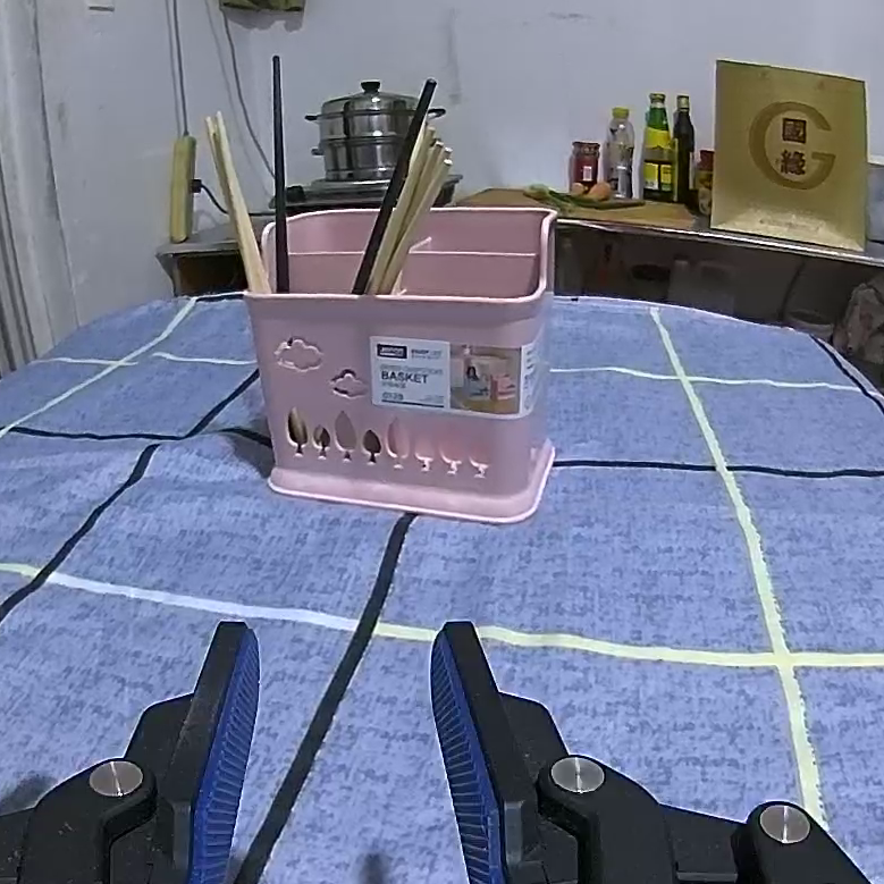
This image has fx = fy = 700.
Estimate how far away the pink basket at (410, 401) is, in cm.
35.0
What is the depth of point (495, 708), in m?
0.09
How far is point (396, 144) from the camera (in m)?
1.37
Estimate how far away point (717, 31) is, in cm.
119.8
